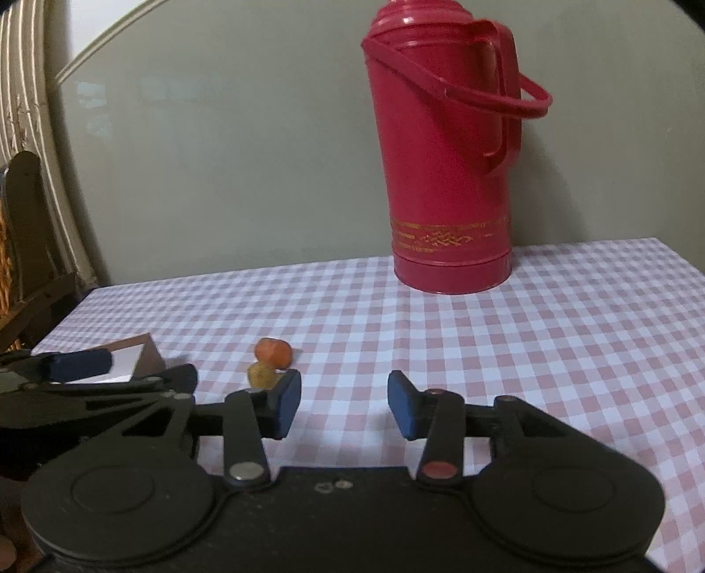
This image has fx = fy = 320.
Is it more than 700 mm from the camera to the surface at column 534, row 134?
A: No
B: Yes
A
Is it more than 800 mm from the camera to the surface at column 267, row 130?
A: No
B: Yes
A
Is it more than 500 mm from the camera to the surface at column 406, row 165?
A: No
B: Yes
A
